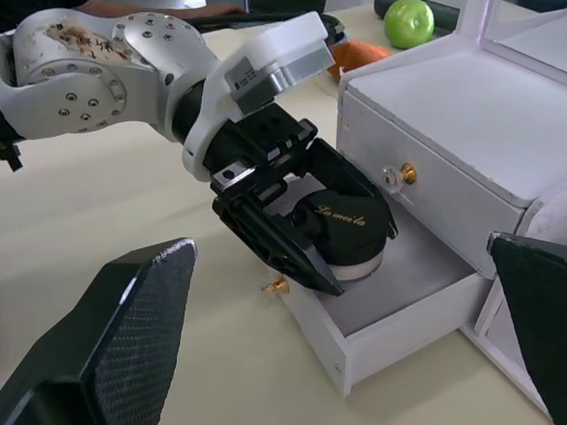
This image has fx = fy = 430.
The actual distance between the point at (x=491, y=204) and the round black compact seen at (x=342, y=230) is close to 7.7 cm.
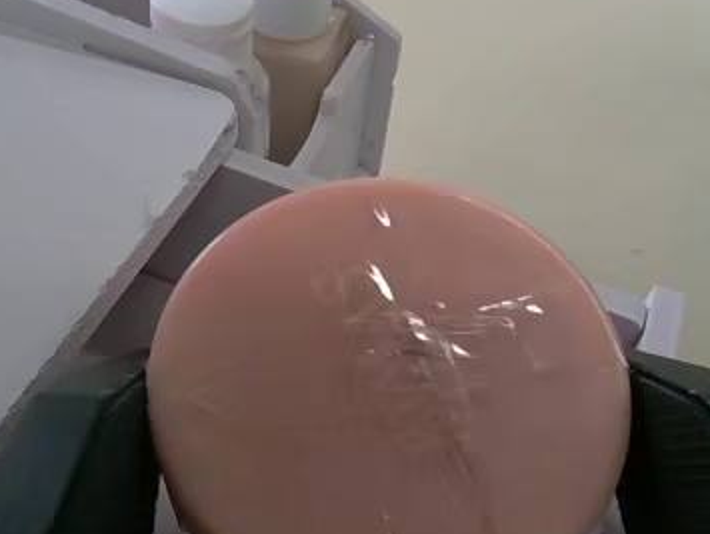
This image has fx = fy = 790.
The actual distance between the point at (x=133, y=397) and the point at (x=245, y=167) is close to 6.0 cm.
